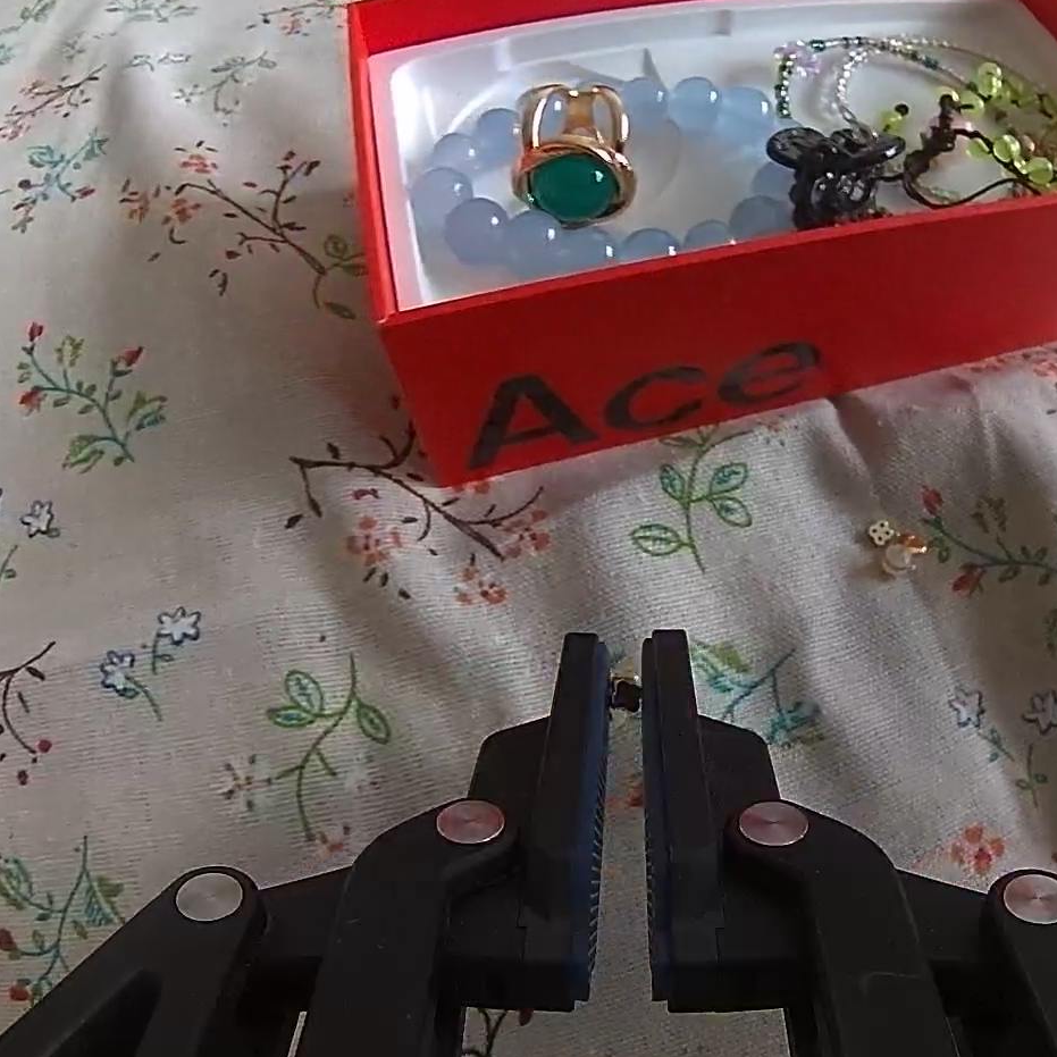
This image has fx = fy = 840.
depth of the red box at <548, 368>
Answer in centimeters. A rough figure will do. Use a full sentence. Measured from the camera, the red box at <548, 368> is 14 centimeters away.
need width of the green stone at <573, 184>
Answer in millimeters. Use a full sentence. The green stone at <573, 184> is roughly 16 millimeters across.
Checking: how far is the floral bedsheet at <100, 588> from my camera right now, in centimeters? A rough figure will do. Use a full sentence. Measured from the camera, the floral bedsheet at <100, 588> is 14 centimeters away.
